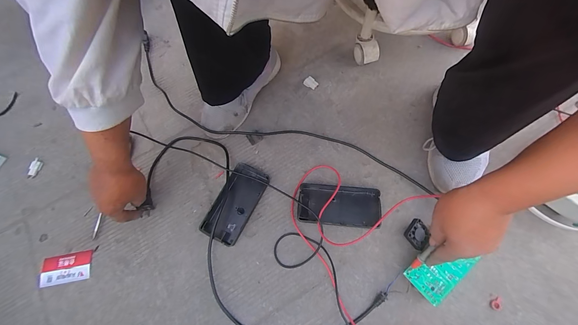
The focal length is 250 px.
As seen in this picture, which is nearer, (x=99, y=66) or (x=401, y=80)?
(x=99, y=66)

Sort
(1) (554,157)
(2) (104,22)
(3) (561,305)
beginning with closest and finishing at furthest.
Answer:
(1) (554,157), (2) (104,22), (3) (561,305)

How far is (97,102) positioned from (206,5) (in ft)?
0.602

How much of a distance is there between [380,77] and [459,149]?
243 mm

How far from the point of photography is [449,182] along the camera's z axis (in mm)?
447

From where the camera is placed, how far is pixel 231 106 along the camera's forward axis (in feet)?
1.683

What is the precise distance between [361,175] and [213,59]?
0.334 meters

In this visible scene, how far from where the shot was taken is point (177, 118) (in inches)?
22.33

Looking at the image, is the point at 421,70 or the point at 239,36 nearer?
the point at 239,36

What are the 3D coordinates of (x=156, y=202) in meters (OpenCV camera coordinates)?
(-0.260, 0.078, 0.496)

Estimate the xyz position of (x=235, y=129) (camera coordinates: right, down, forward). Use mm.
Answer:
(-115, -70, 541)

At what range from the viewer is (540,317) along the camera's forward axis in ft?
1.308

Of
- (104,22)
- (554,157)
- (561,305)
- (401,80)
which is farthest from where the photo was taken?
(401,80)

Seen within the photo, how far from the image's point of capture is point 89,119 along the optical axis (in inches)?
11.91

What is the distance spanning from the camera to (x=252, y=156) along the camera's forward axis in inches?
20.51

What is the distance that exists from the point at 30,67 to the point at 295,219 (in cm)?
85.2

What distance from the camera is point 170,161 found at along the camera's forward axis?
0.531 m

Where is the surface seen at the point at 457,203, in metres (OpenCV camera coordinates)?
(0.190, 0.046, 0.287)

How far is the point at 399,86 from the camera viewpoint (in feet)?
1.838

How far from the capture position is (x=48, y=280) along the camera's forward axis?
45.5 cm

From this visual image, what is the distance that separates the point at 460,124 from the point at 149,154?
0.574m

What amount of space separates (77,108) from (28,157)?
40.0cm

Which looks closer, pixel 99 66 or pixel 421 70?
pixel 99 66
